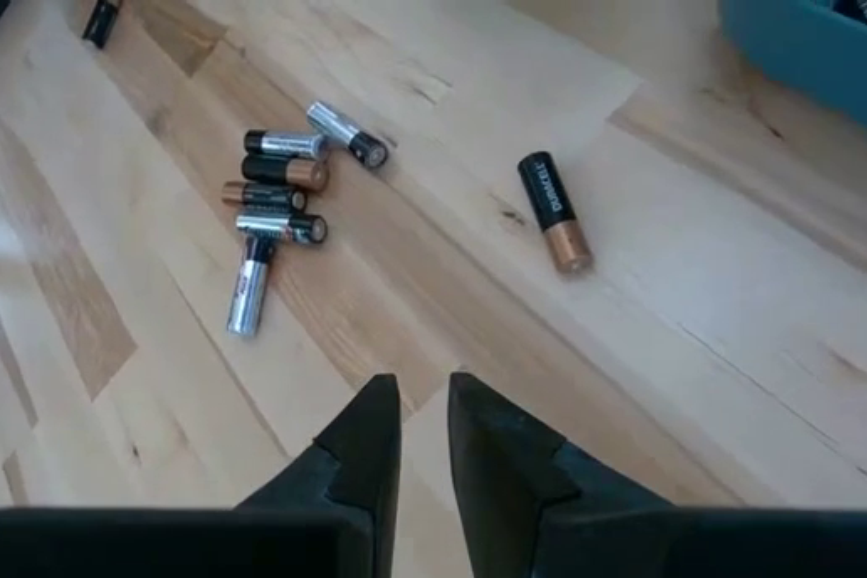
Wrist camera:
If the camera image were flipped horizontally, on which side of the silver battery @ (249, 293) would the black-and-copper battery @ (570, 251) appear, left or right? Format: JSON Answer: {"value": "left"}
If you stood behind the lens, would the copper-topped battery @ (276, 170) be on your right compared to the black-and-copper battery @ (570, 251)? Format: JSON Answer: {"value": "no"}
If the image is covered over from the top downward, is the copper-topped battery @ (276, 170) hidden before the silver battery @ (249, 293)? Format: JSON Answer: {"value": "yes"}
